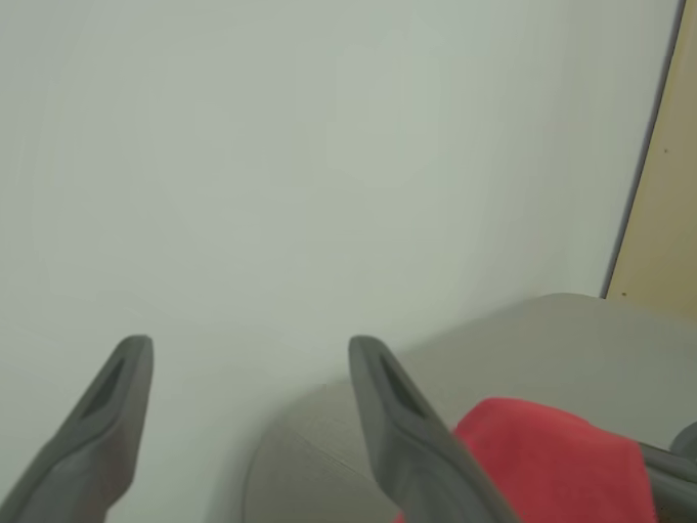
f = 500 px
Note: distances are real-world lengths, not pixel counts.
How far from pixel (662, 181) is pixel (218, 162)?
The distance is about 159.2cm.
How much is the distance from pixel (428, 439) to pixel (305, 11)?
Approximately 62.0cm.
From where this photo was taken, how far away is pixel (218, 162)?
About 56.1cm.
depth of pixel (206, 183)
Depth: 55.5cm.
